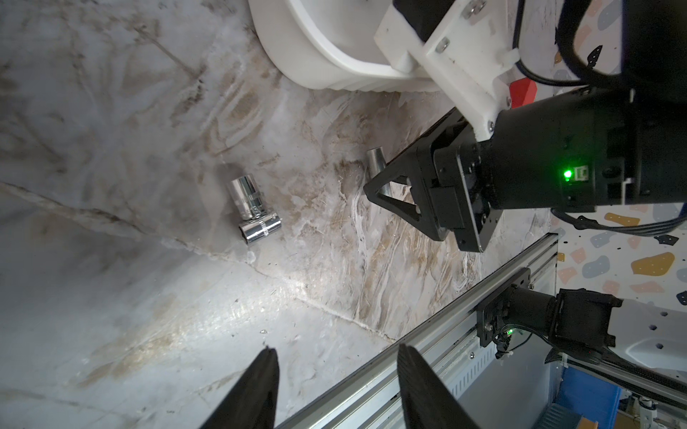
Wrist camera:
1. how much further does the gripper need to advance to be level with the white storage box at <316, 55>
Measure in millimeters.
92 millimeters.
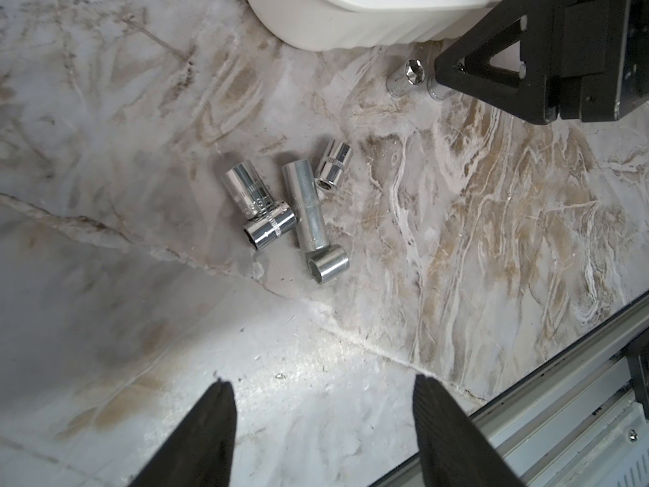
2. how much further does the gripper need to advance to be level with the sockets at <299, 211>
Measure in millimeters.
98 millimeters.
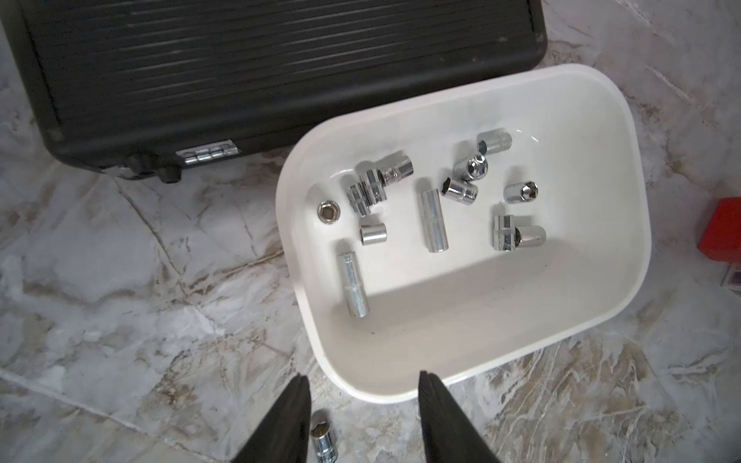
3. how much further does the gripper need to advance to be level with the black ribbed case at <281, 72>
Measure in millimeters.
104 millimeters.
